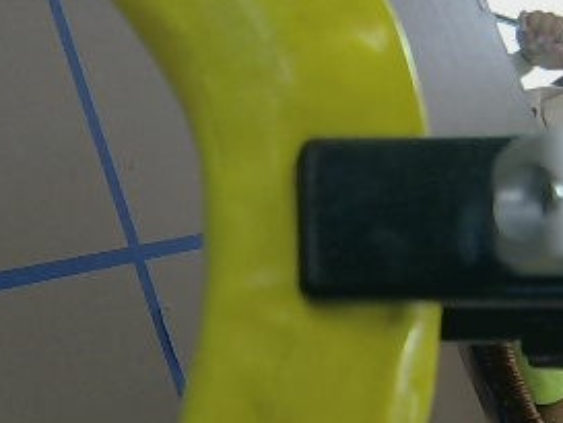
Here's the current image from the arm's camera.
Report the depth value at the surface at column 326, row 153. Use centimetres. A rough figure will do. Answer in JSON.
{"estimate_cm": 14}

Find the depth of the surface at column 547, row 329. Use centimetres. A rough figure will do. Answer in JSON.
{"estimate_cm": 17}

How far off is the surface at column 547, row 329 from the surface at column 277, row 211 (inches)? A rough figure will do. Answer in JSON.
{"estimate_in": 2}

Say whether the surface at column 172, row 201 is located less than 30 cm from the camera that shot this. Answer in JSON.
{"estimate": false}

